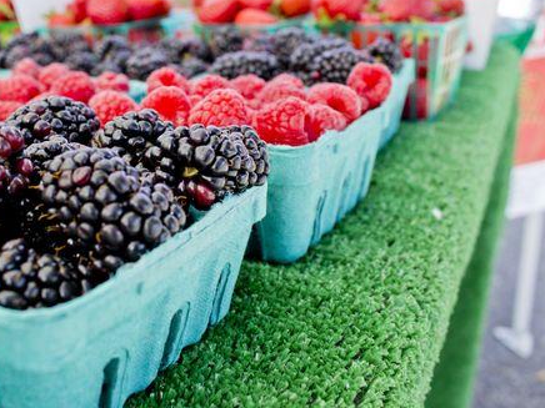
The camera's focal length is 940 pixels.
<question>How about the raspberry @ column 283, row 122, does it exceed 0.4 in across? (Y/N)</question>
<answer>Y</answer>
